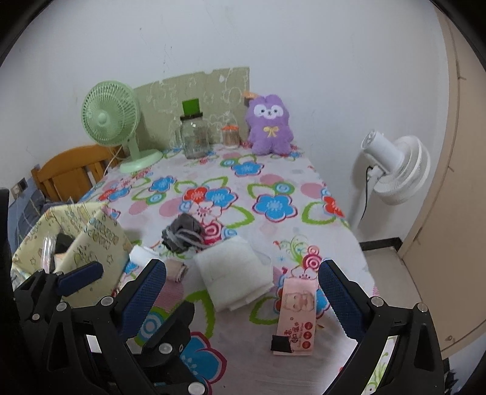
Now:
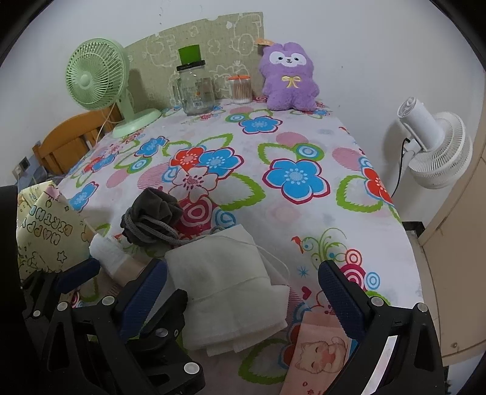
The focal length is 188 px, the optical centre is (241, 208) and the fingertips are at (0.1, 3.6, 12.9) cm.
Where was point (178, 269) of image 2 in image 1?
[204, 262]
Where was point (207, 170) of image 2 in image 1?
[213, 203]
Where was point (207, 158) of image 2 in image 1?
[211, 194]
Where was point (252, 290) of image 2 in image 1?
[251, 268]
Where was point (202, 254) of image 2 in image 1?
[219, 251]
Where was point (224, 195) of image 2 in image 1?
[227, 219]
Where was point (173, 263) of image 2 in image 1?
[200, 259]
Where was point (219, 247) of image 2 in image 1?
[229, 247]
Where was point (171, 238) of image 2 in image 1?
[199, 244]
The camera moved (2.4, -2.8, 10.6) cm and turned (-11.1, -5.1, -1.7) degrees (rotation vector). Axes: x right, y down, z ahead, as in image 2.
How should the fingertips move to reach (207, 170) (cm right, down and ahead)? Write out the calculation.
Same point in image 1: (213, 203)
Lens distortion: small
Corrected for the turn = (213, 203) rotated by (11.1, 5.1, 1.7) degrees = (230, 165)
Disparity in x = 230 - 207 = 23 px
Pixels from centre = 230 - 241 = -11 px
Depth = (focal length * move right - pixels from centre * move ahead) / disparity = (188 * 2.4 - (-11) * 10.6) / 23 = (451.2 - (-116.6)) / 23 = 567.8 / 23 = 24.7 cm
Right of the camera = (x - centre x) * depth / focal length = (207 - 241) * 24.7 / 188 = -4.5 cm
Down from the camera = (y - centre y) * depth / focal length = (170 - 208) * 24.7 / 188 = -5.0 cm
Offset = (right, down, depth) - fingertips = (-4.5, -5.0, 24.7) - (0.1, 3.6, 12.9) = (-4.6, -8.6, 11.8) cm
Between the fingers? no
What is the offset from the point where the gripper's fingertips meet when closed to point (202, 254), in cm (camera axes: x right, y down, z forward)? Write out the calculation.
Same point in image 1: (219, 251)
Lens distortion: small
Corrected for the turn = (219, 251) rotated by (11.1, 5.1, 1.7) degrees = (236, 213)
Disparity in y = 213 - 254 = -41 px
Pixels from centre = 213 - 208 = 5 px
Depth = (focal length * move down - pixels from centre * move ahead) / disparity = (188 * (-2.8) - 5 * 10.6) / (-41) = (-526.4 - 53) / (-41) = -579.4 / (-41) = 14.1 cm
Right of the camera: about -3.0 cm
Down from the camera: about 3.6 cm
Offset = (right, down, depth) - fingertips = (-3.0, 3.6, 14.1) - (0.1, 3.6, 12.9) = (-3.1, 0.0, 1.2) cm
Between the fingers? maybe
